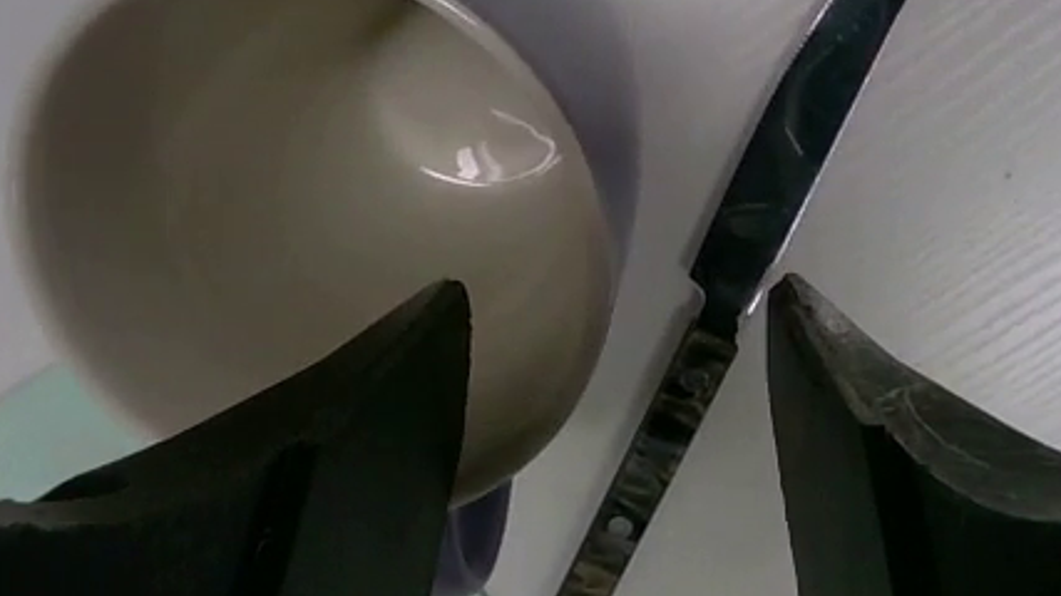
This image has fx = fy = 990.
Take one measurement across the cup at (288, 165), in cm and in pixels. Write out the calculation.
Physical size ≈ 8.2 cm
Opposite edges: (59, 48), (605, 327)
Size in pixels = √((605 - 59)² + (327 - 48)²) = 613 px
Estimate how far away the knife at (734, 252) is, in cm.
23.4
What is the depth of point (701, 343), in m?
0.239
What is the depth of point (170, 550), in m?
0.058
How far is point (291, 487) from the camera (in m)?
0.077
